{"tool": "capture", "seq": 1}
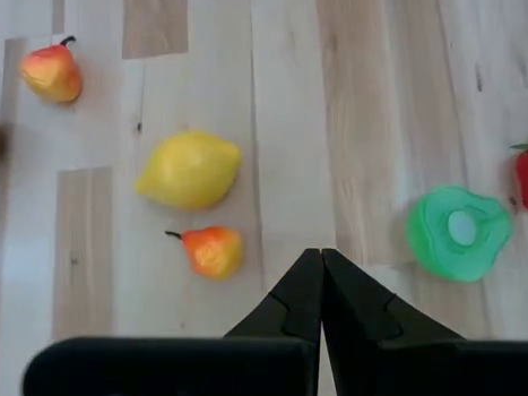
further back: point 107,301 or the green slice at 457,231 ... point 107,301
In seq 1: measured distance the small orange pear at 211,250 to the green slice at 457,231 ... 5.0 inches
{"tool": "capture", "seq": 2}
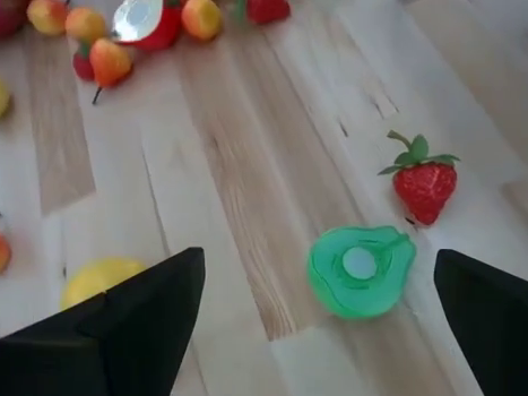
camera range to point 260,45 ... 11.2 inches
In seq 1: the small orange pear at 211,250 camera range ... 7.7 inches
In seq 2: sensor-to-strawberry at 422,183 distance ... 7.4 inches
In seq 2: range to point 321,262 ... 7.2 inches
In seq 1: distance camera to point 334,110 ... 8.9 inches
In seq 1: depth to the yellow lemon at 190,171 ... 7.7 inches
